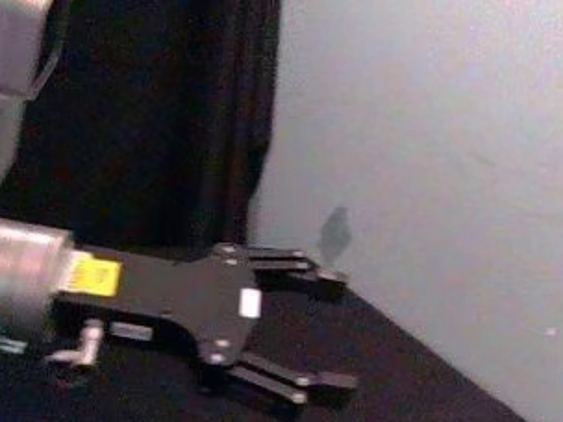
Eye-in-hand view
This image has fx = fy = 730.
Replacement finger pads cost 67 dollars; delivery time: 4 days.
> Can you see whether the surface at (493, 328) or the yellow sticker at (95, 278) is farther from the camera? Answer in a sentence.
Comparing the surface at (493, 328) with the yellow sticker at (95, 278), the object at greater depth is the surface at (493, 328).
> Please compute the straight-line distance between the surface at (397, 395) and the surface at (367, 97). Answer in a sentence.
In the real scene, the surface at (397, 395) and the surface at (367, 97) are separated by 34.7cm, point to point.
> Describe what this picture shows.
A black two-fingered robot gripper with open jaws reaches in from the left over a dark surface, with a black curtain and a plain grey wall behind it.
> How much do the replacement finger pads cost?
The replacement finger pads cost 67 dollars.
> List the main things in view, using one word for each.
gripper, curtain, wall, sticker, table
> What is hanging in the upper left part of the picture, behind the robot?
A black curtain
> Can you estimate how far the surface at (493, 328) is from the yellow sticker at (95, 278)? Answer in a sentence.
The vector from the yellow sticker at (95, 278) to the surface at (493, 328) has a length of 37.6cm.
